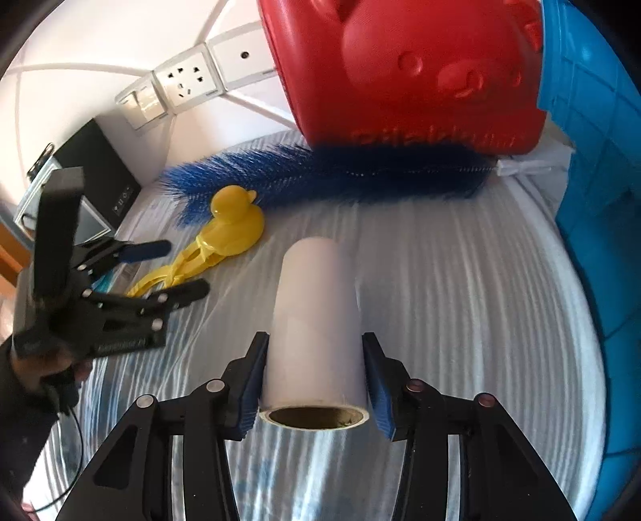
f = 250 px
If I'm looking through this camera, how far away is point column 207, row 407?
6.4 centimetres
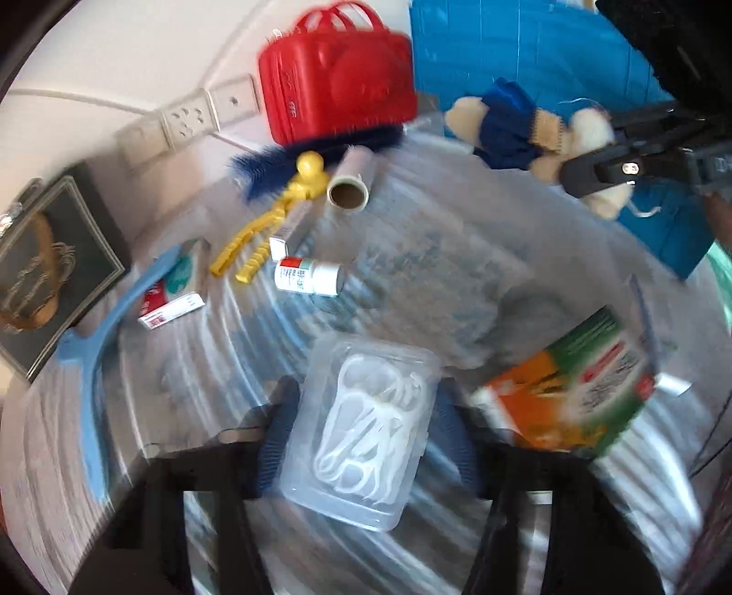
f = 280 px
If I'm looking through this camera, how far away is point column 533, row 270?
22.2 centimetres
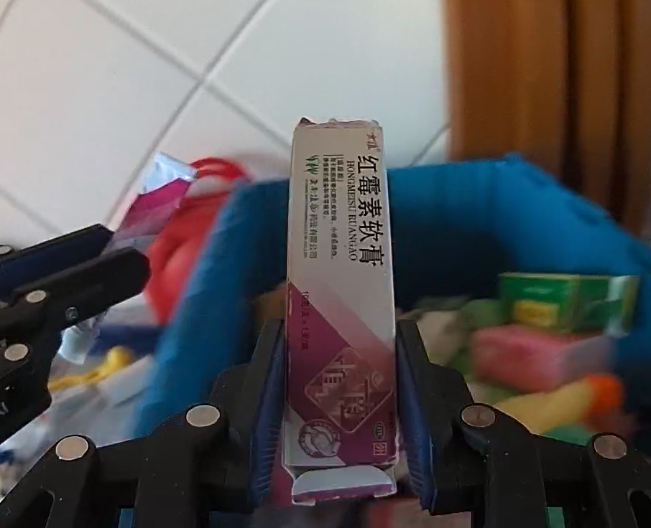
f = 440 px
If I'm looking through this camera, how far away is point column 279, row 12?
66.9 centimetres
